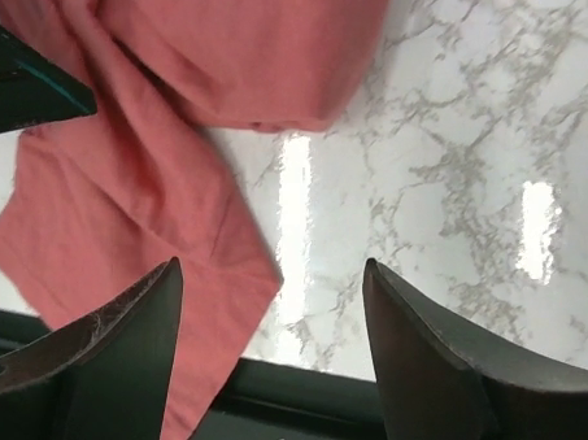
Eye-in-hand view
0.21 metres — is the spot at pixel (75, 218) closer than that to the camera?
no

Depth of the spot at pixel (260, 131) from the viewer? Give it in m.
0.271 metres

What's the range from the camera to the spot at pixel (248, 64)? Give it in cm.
22.7 centimetres

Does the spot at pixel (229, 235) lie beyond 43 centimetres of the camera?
no

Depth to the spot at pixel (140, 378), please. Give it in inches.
4.2 inches

